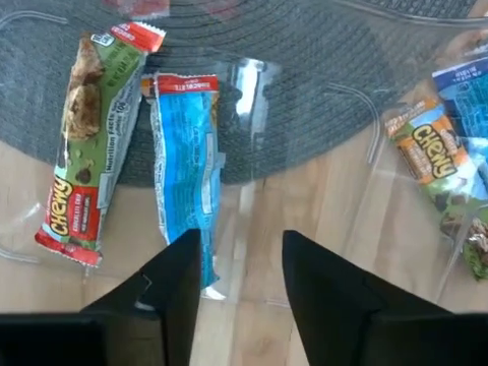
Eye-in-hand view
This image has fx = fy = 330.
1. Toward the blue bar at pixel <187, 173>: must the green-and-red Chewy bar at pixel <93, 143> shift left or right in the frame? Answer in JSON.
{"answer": "right"}
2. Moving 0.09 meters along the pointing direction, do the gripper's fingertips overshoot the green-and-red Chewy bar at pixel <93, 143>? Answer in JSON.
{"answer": true}
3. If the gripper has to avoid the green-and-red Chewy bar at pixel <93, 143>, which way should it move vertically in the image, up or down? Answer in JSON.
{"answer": "down"}
